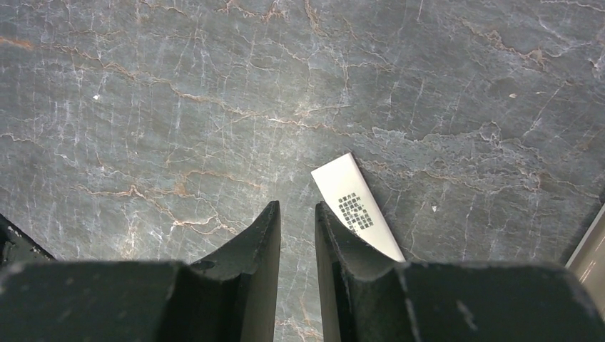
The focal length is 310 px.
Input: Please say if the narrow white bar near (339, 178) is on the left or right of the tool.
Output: right
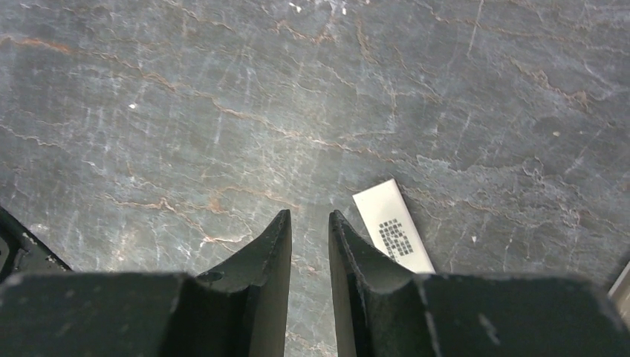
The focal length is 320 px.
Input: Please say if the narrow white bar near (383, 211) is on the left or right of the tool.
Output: right
